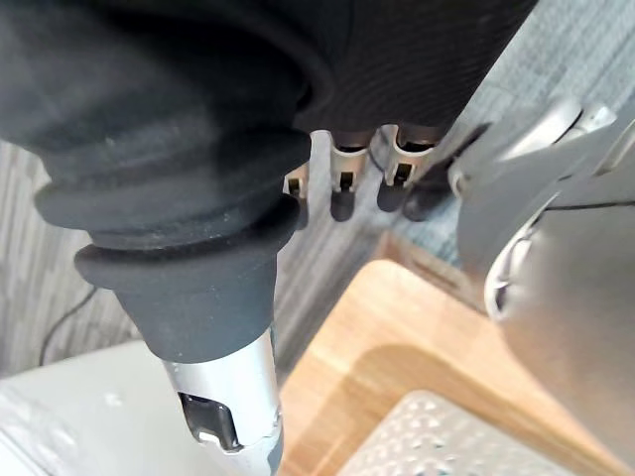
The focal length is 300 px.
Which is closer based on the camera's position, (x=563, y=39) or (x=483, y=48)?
(x=483, y=48)

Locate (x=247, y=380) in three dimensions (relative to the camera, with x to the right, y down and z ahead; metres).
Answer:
(-0.016, 0.034, 0.078)

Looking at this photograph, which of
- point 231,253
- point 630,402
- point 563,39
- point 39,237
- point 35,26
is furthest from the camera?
point 39,237

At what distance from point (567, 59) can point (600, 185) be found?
0.562 metres

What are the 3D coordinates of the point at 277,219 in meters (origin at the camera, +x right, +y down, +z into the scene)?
(-0.007, -0.007, 0.066)

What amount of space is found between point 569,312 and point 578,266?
1.9 centimetres

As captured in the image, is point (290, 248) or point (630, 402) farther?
point (290, 248)

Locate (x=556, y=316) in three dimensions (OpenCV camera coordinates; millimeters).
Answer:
(104, 28, 126)

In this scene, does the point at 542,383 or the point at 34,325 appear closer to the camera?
the point at 542,383

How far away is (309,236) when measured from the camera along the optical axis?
0.662 m

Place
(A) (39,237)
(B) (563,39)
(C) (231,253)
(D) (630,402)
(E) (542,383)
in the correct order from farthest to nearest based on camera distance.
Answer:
(A) (39,237)
(B) (563,39)
(E) (542,383)
(D) (630,402)
(C) (231,253)

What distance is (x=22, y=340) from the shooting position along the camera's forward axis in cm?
93.5

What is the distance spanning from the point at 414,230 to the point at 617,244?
51.1cm

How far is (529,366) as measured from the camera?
14.9cm

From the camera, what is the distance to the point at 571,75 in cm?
48.7

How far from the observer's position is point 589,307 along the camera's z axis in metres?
0.112

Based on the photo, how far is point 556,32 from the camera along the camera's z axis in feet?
1.585

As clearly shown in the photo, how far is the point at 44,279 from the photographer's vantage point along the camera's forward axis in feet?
2.836

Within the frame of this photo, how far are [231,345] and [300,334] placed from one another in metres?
0.659

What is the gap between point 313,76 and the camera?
0.199 ft

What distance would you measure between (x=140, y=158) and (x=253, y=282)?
1.29 inches

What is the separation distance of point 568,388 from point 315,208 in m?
0.550

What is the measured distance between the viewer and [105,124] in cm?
4.1
